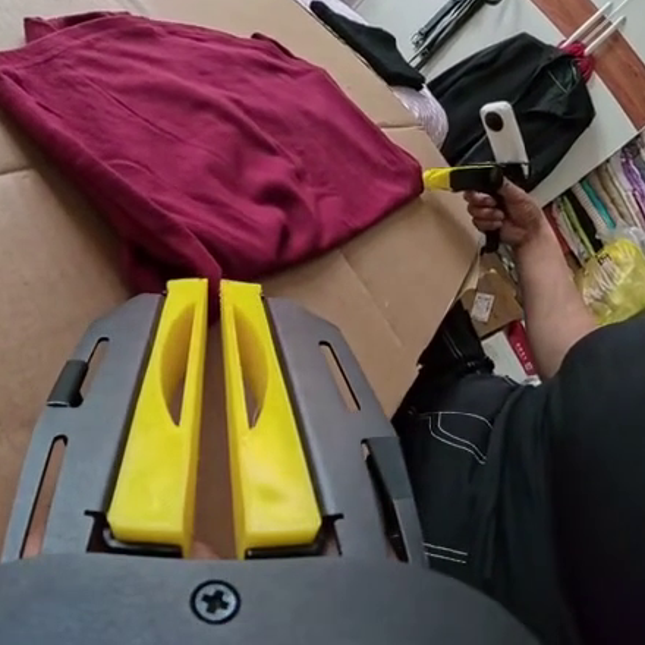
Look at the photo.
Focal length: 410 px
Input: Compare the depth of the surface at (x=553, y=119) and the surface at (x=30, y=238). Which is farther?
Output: The surface at (x=553, y=119)
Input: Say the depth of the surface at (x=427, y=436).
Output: 57.0 centimeters
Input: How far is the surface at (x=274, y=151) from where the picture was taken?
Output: 47.8 centimeters
